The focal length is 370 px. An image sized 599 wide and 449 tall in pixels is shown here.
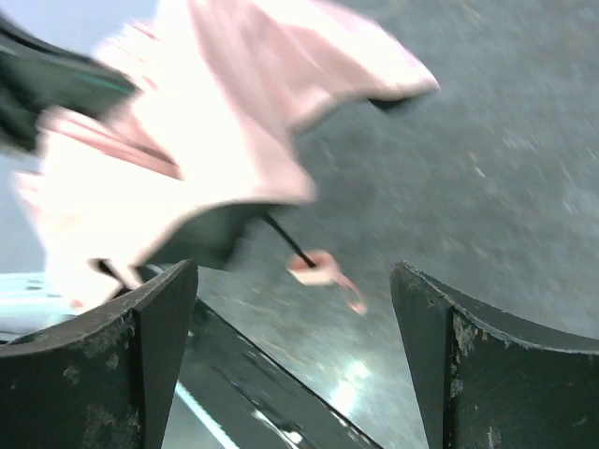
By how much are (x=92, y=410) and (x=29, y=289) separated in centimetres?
51.8

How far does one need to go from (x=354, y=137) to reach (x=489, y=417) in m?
0.55

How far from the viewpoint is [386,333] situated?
451 millimetres

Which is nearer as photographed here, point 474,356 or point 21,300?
point 474,356

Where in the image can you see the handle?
(319,268)

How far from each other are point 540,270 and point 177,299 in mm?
413

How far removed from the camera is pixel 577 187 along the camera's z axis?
1.352 ft

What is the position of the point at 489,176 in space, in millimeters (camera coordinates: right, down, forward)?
(244, -63, 463)

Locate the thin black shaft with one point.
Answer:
[285,238]

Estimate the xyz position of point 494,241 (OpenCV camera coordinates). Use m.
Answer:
(0.233, 0.019, 0.432)

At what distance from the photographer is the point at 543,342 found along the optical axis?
2.68 inches

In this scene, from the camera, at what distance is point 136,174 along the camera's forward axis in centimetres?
22.2

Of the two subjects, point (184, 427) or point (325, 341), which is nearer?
point (325, 341)

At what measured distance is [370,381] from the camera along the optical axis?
1.440 ft

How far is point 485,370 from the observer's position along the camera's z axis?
7.6 cm

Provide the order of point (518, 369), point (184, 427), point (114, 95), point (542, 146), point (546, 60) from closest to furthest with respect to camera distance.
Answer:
point (518, 369) → point (114, 95) → point (542, 146) → point (546, 60) → point (184, 427)

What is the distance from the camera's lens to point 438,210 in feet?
1.57

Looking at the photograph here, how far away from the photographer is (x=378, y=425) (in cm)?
41.6

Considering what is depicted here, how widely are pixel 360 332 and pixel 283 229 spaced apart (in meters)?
0.20
